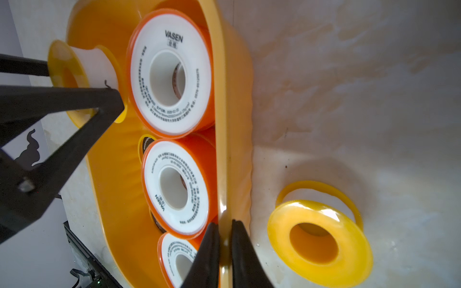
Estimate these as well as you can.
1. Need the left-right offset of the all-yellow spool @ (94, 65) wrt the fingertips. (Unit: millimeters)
98 millimeters to the left
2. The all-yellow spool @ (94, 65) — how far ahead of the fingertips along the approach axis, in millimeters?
66 millimeters
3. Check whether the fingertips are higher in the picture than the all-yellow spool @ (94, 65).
no
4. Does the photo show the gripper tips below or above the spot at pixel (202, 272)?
above
